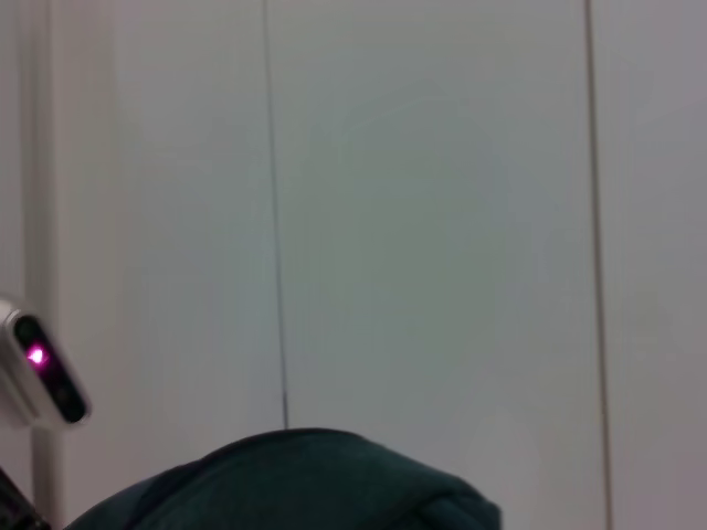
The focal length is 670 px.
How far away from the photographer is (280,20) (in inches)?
24.40

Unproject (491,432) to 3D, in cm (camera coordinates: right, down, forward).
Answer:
(10.0, 12.7, 51.6)

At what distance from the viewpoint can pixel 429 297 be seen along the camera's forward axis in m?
0.536

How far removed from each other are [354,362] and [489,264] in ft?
0.541

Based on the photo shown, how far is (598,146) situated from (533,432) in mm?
209

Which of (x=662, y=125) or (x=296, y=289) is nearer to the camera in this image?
(x=662, y=125)

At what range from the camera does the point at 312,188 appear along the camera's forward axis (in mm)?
608

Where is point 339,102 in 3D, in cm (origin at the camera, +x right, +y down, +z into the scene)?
(-1.8, -14.2, 57.5)

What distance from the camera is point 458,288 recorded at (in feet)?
1.701

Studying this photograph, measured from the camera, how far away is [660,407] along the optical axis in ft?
1.433

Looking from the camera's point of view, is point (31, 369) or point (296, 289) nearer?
point (31, 369)

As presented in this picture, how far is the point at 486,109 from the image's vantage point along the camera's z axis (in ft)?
1.600

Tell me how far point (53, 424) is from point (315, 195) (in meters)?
0.282

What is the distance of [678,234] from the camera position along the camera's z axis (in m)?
0.417

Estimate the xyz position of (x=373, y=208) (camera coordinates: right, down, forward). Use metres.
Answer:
(0.011, -0.049, 0.562)

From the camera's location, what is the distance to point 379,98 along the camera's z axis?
21.54 inches

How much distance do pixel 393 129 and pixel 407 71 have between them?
4.6cm

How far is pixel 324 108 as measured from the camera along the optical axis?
1.931 ft

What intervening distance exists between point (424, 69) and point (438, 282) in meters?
0.166

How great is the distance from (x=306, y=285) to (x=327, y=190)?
0.092m
